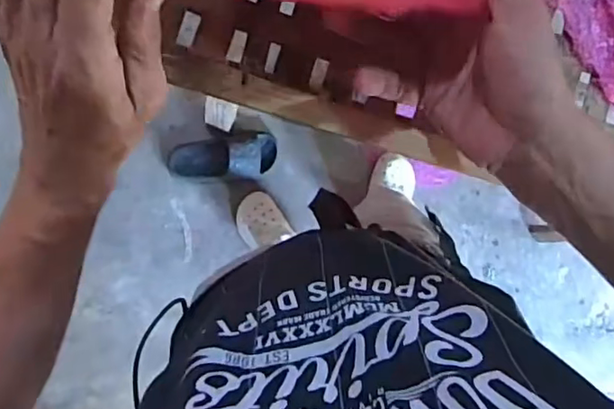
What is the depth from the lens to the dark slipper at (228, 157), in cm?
138.0
